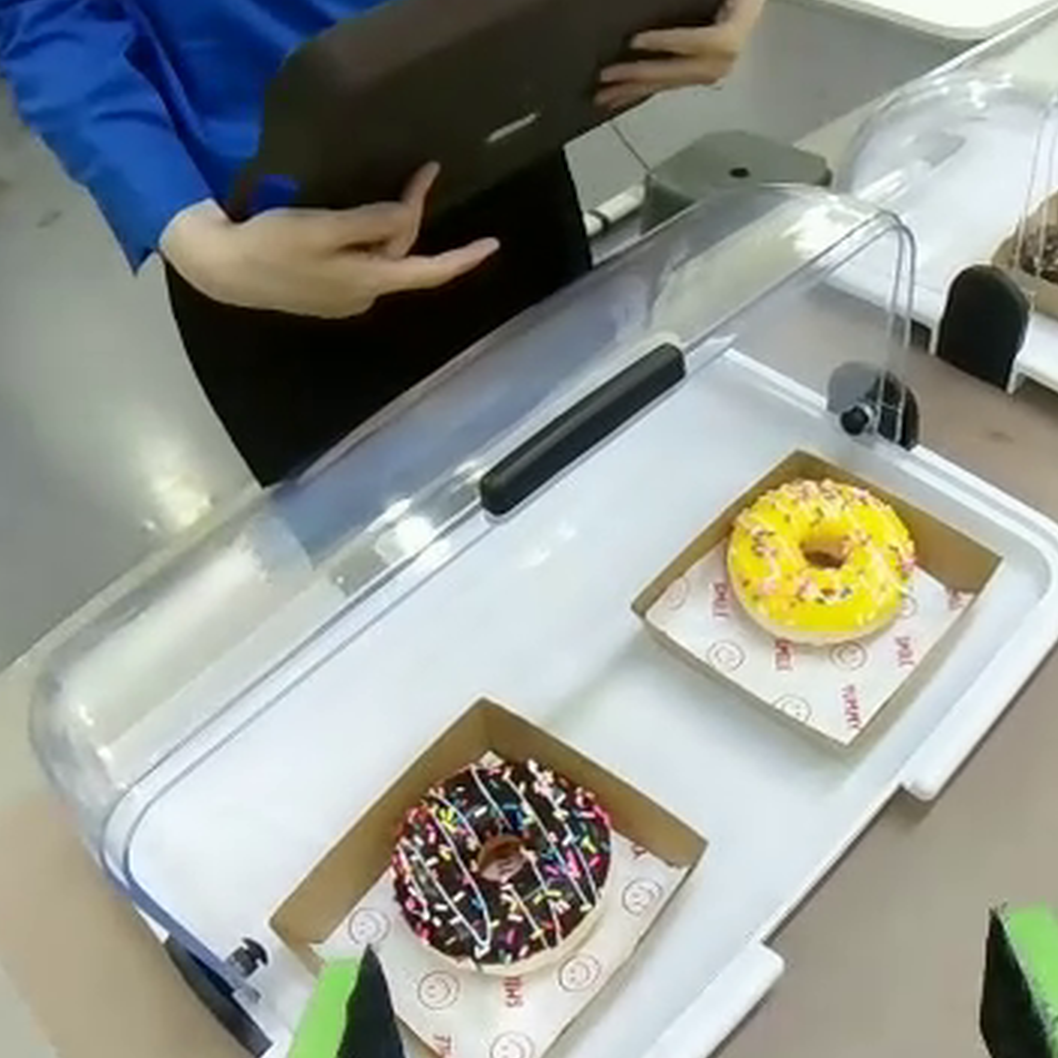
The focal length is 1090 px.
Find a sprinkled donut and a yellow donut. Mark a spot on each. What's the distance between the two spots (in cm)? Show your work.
Sprinkled donut: pixel (500, 864), depth ≈ 43.6 cm
Yellow donut: pixel (819, 548), depth ≈ 55.3 cm
Gap across the image ≈ 20.2 cm
Depth gap = 55.3 - 43.6 = 11.7 cm
Total distance = √(gap across the image² + depth gap²) = √(20.2² + 11.7²) = 23.3 cm
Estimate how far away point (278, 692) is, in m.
0.327
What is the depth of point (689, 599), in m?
0.557
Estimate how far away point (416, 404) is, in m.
0.407
